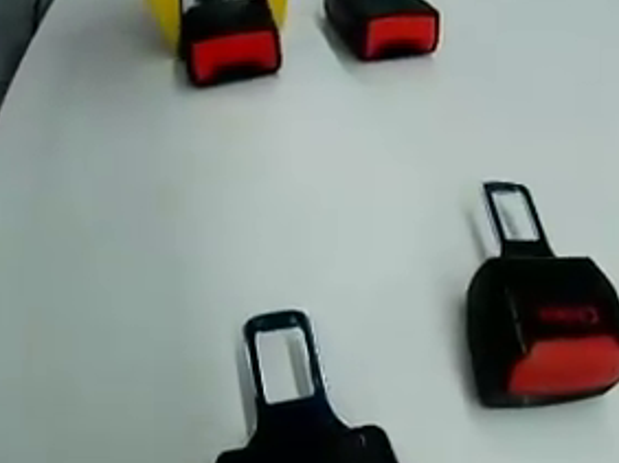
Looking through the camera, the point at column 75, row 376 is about 14.5 centimeters away.
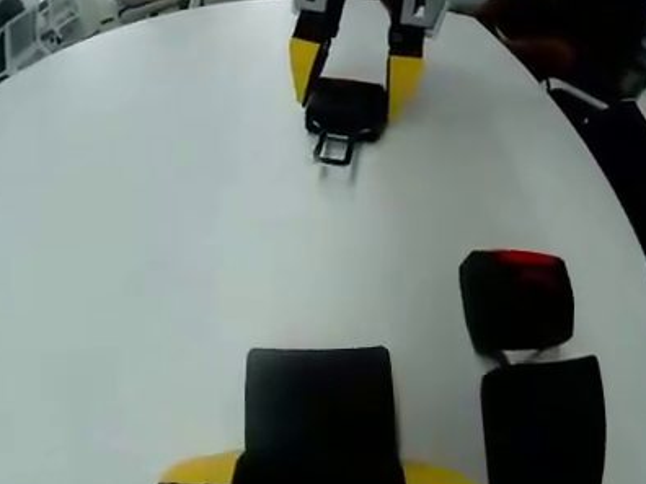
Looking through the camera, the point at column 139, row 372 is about 12.7 centimeters away.
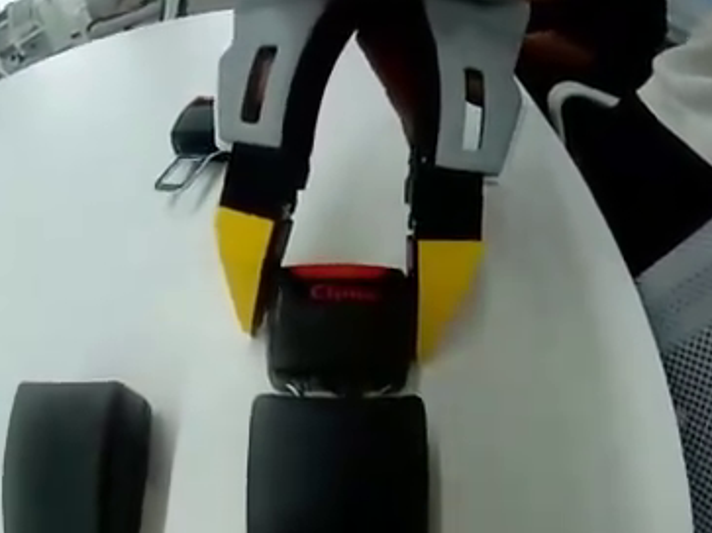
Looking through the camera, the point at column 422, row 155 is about 13.3 centimeters away.
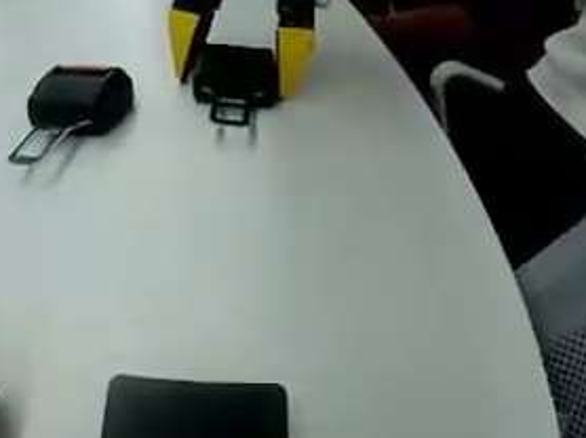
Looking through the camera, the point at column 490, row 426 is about 15.0 centimeters away.
